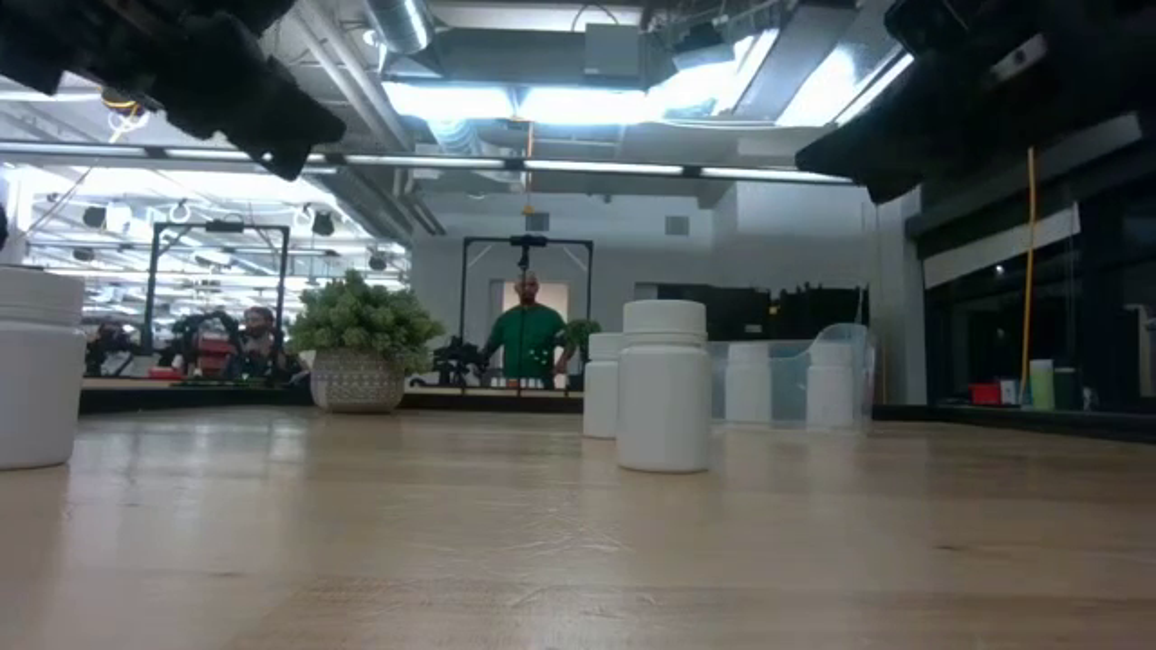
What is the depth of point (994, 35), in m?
0.309
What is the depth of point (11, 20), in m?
0.334
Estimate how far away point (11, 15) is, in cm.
33.2
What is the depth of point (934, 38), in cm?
34.1
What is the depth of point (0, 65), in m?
0.344
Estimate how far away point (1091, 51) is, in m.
0.243
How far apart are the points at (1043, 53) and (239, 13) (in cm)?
42.0
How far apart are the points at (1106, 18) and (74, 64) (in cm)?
56.2
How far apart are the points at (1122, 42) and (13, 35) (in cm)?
61.1
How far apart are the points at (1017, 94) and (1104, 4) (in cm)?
9.8
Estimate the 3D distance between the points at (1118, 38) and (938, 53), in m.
0.081
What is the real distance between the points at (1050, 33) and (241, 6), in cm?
41.9
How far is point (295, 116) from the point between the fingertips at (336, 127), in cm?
2.1
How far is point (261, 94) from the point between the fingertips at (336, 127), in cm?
4.2
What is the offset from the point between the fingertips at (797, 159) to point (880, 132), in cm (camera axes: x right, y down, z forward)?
4.0, -1.1, -1.5
